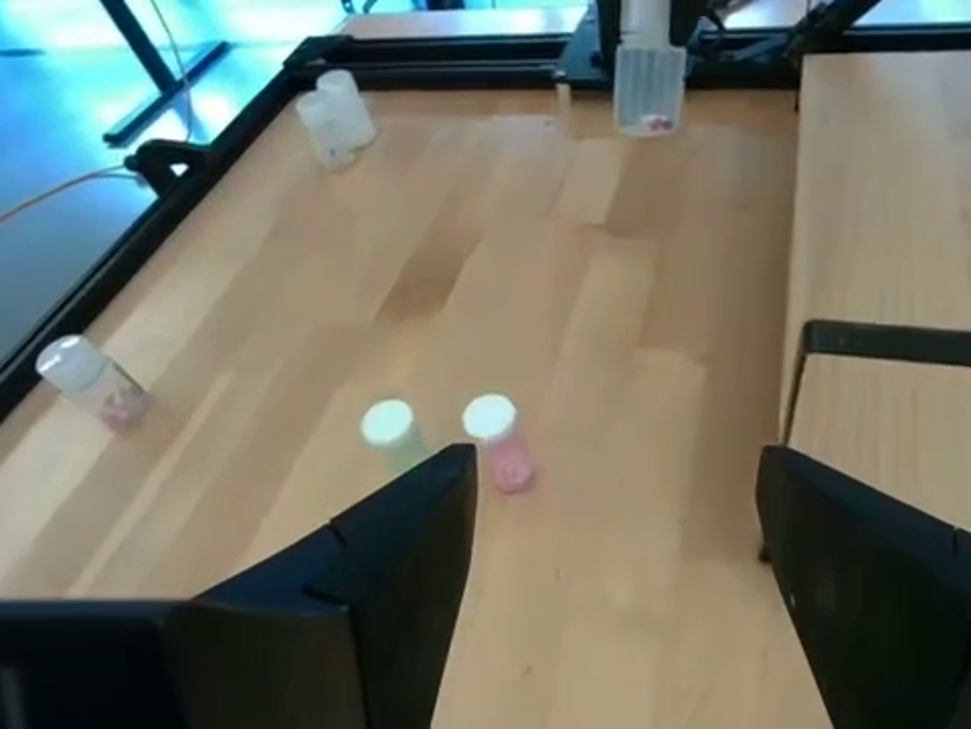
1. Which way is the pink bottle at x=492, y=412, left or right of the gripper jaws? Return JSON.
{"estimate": "left"}
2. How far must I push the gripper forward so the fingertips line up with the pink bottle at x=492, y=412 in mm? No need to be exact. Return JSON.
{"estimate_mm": 204}
